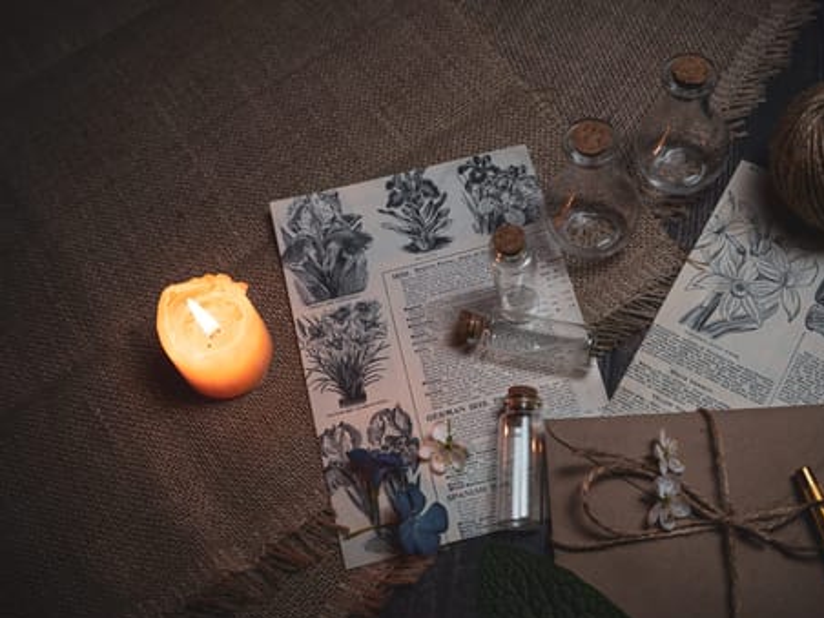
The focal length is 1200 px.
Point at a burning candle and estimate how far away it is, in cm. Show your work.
Pixel: (214, 336)
Endpoints: (179, 283), (250, 389)
Apparent size = √((250 − 179)² + (389 − 283)²) = 128 px
True size ≈ 6.0 cm
Distance from the camera = focal length × true size / apparent size = 1200 × 6.0 / 128 = 56.2 cm
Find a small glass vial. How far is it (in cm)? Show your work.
Pixel: (520, 462)
Endpoints: (520, 529), (522, 385)
Apparent size = √((522 − 520)² + (529 − 385)²) = 144 px
True size ≈ 6.9 cm
Distance from the camera = focal length × true size / apparent size = 1200 × 6.9 / 144 = 57.5 cm
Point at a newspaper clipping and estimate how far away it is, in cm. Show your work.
Pixel: (401, 336)
Endpoints: (391, 555), (427, 168)
Apparent size = √((427 − 391)² + (555 − 168)²) = 389 px
True size ≈ 19.5 cm
Distance from the camera = focal length × true size / apparent size = 1200 × 19.5 / 389 = 60.2 cm
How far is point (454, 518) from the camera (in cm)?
57.5
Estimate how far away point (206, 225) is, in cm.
62.5
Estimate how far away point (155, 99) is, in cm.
64.6
